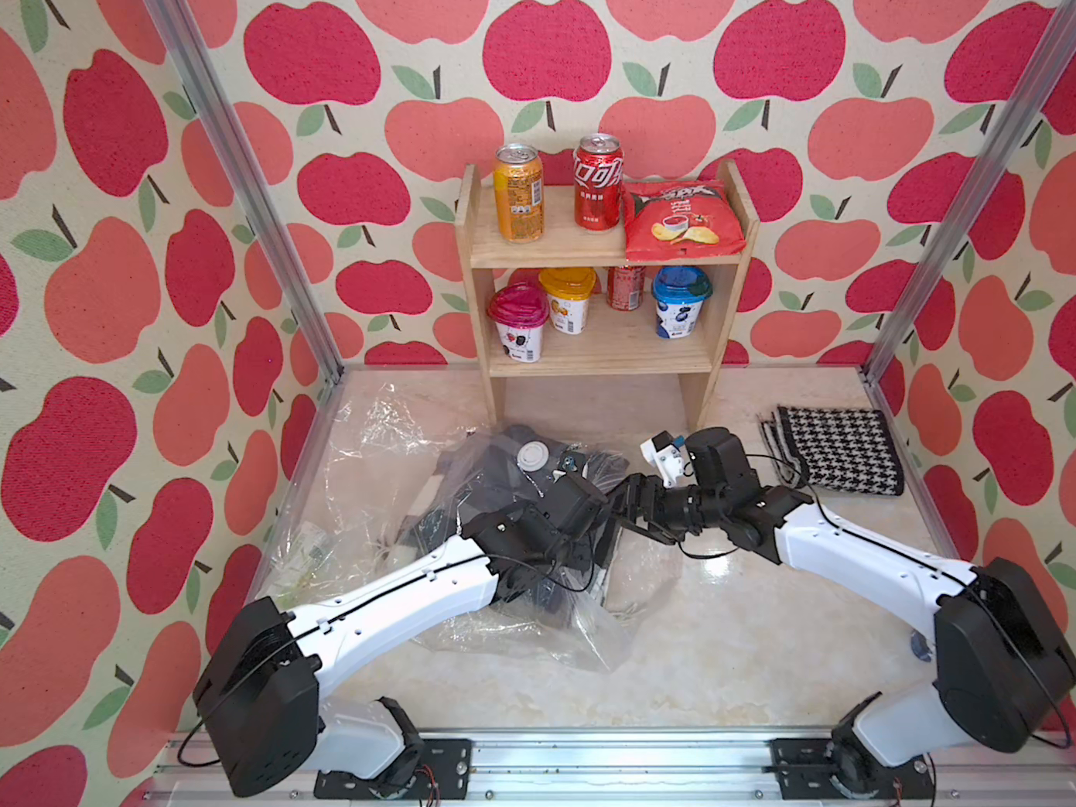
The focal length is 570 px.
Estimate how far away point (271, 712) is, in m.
0.405
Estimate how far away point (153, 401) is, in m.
0.736
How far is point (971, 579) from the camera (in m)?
0.473
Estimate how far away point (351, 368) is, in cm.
124.5
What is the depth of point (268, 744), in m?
0.408
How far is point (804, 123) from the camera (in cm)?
90.5
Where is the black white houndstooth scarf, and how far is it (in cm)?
(855, 449), 104.2 cm
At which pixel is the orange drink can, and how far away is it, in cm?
(520, 192), 72.9 cm
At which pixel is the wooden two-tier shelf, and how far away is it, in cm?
(623, 341), 98.6 cm
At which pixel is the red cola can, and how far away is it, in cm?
(599, 159), 73.2 cm
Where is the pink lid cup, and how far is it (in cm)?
(519, 310), 87.4 cm
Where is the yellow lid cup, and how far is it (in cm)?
(568, 290), 92.0 cm
